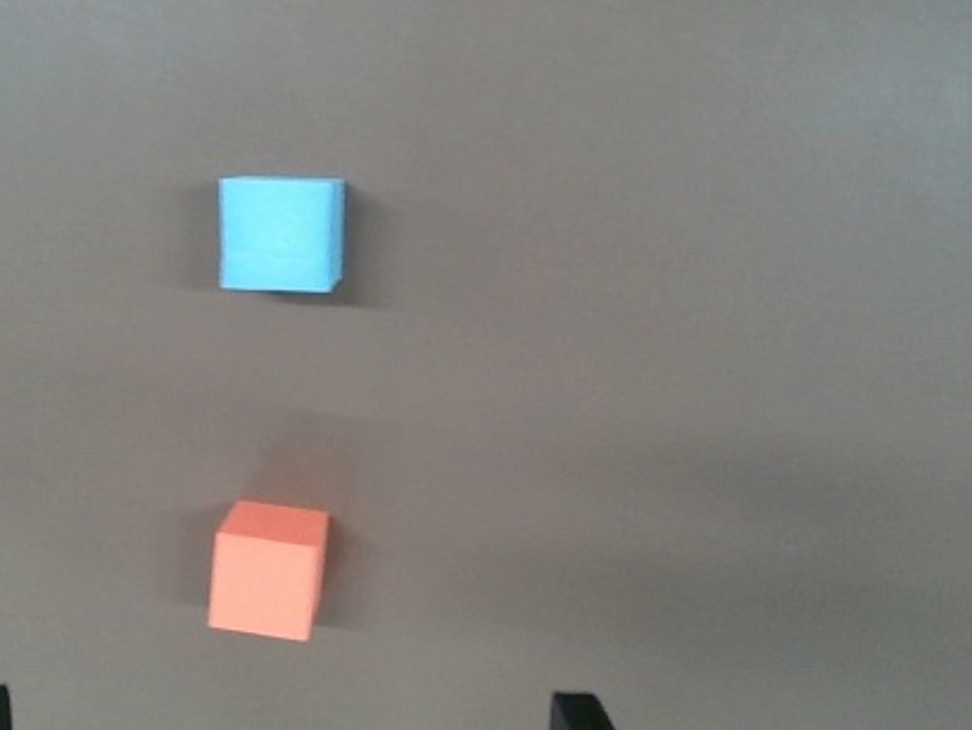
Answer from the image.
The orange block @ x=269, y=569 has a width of 7 cm.
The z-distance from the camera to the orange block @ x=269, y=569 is 56 cm.
